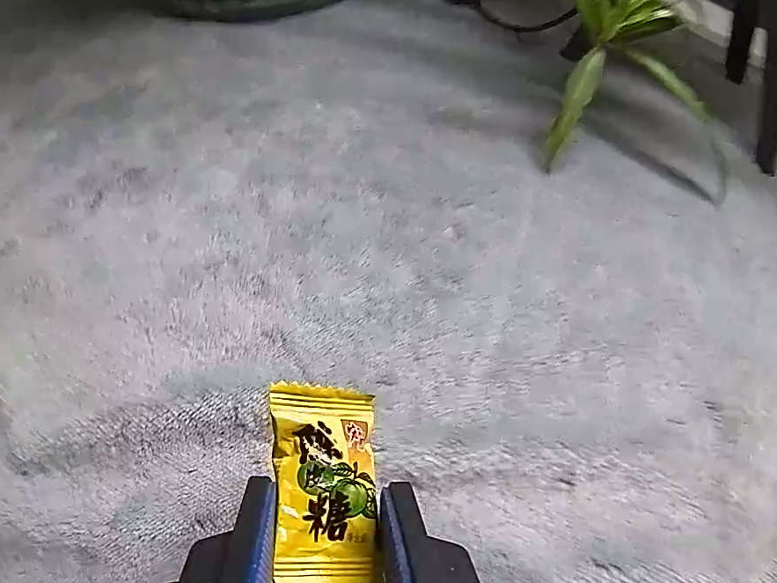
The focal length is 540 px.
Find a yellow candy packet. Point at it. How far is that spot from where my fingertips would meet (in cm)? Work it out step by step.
Where the fingertips would meet: pixel (325, 508), depth ≈ 12.9 cm
Yellow candy packet: pixel (325, 494), depth ≈ 12.0 cm
Forward = object depth − fingertip depth = 12.0 − 12.9 = -0.9 cm
Right of the fingertips ≈ 0.0 cm
Down from the fingertips ≈ -0.6 cm
Distance = √(forward² + right² + down²) = √((-0.9)² + 0.0² + (-0.6)²) = 1.1 cm
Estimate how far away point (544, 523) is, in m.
0.144
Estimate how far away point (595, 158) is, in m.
0.209
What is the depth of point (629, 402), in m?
0.158
